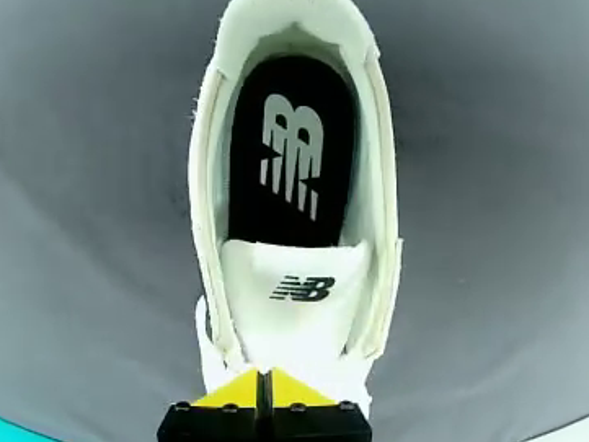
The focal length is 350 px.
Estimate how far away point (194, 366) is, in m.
0.245
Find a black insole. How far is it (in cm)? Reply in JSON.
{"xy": [296, 106], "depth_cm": 15.3}
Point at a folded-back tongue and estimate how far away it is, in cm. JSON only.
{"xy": [292, 296], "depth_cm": 12.9}
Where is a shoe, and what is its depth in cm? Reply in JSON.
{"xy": [292, 155], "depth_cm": 16.1}
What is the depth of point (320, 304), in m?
0.132
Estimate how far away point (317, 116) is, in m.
0.154
